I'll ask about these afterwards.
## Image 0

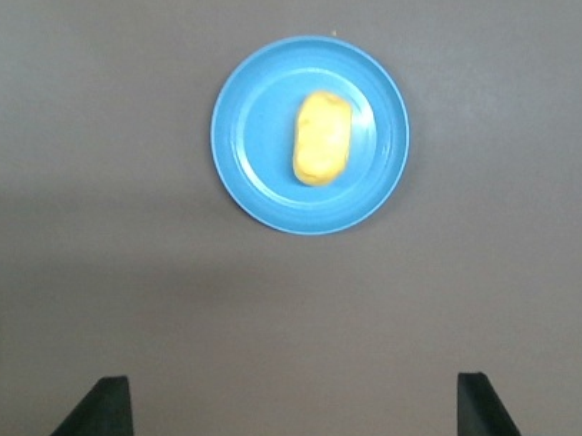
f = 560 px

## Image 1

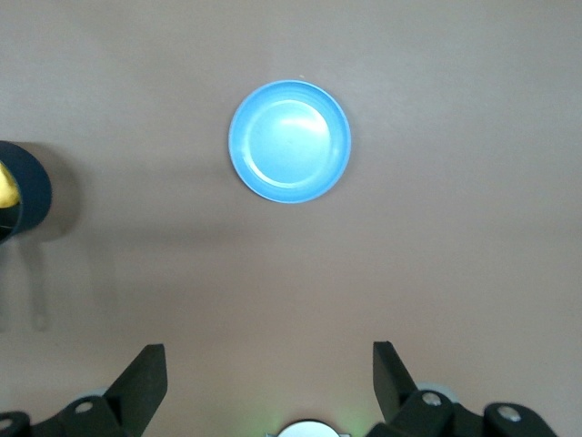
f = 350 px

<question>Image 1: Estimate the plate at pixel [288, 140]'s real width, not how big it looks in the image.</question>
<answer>20.0 cm</answer>
